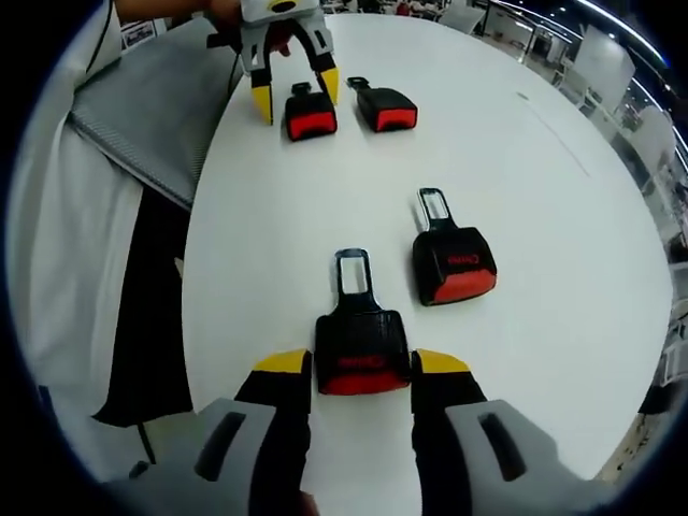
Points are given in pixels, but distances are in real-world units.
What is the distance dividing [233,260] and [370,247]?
0.337 ft

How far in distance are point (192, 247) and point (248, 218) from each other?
0.056m

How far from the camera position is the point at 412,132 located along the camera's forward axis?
227 millimetres

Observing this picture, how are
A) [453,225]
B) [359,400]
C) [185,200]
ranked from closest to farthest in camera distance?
[359,400] → [453,225] → [185,200]

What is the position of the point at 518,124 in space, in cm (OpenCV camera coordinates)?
(31.2, -24.8, 27.7)

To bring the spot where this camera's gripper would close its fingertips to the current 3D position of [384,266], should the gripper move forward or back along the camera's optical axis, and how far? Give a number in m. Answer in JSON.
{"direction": "forward", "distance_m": 0.031}

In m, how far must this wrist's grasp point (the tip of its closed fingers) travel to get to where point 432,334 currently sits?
0.053

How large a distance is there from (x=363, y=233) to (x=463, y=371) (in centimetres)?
11.7

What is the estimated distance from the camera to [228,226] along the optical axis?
0.554 ft

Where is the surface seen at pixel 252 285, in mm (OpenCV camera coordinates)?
(-68, 19, 148)

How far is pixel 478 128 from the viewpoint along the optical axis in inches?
9.72

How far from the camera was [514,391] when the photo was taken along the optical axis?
116mm

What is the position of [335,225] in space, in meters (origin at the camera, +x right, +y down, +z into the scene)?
(-0.010, -0.025, 0.170)

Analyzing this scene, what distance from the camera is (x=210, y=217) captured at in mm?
173

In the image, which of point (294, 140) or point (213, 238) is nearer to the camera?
point (213, 238)

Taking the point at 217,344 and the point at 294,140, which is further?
the point at 294,140

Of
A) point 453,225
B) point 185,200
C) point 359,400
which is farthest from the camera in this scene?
point 185,200

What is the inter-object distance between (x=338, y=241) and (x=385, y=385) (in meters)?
0.102

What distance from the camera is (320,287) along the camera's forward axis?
0.149m

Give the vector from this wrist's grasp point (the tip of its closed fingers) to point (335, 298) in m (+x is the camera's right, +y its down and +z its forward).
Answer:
(-0.013, -0.036, 0.021)

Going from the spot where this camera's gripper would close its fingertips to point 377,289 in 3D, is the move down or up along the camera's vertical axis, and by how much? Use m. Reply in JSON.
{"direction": "up", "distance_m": 0.041}

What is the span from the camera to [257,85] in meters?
0.178

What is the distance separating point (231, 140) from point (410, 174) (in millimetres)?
210

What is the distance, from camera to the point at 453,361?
0.290 feet

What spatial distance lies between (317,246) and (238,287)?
0.065 m

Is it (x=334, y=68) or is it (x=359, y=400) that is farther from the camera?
(x=334, y=68)

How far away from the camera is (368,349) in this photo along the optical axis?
112 millimetres
